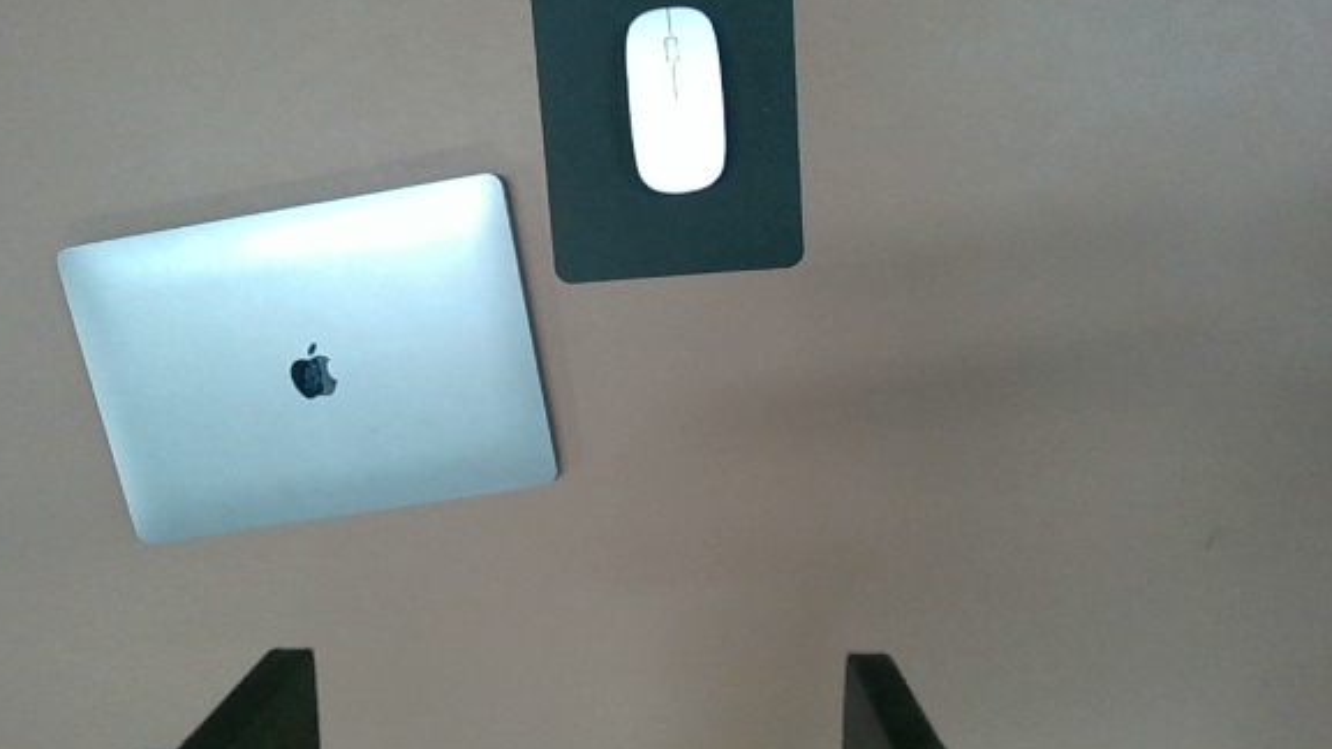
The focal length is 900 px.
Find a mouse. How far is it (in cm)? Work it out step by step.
Location: (671, 61)
Edges: (669, 7), (682, 193)
Size in pixels = √((682 - 669)² + (193 - 7)²) = 186 px
Real size ≈ 11.4 cm
Depth = focal length × real size / size in pixels = 900 × 11.4 / 186 = 55.2 cm
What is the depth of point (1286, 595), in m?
0.64
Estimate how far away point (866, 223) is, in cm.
58.9
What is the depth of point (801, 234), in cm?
59.1
